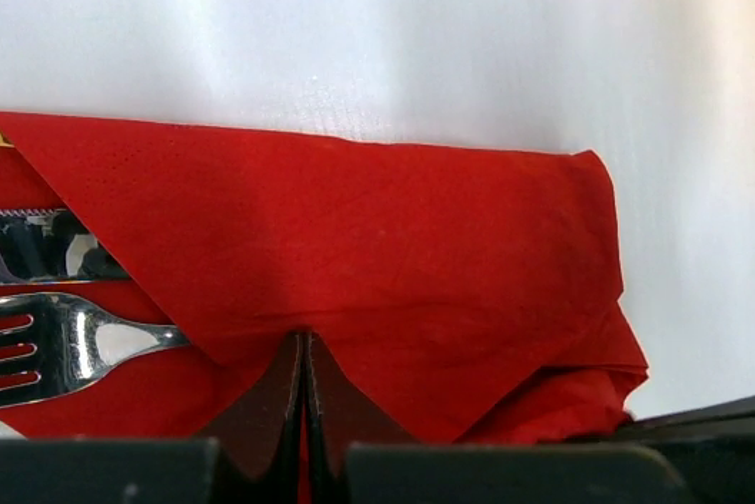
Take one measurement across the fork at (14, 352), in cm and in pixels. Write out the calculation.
Real size: about 2.6 cm
Edges: (3, 297), (24, 402)
Size in pixels = sqrt((24 - 3)^2 + (402 - 297)^2) = 107 px
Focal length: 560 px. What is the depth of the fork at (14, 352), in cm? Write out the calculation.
Depth = focal length * real size / size in pixels = 560 * 2.6 / 107 = 13.6 cm
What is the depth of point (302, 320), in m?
0.145
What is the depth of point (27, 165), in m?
0.127
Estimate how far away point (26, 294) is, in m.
0.129
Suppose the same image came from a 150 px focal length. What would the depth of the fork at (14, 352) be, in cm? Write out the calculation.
Depth = focal length * real size / size in pixels = 150 * 2.6 / 107 = 3.6 cm
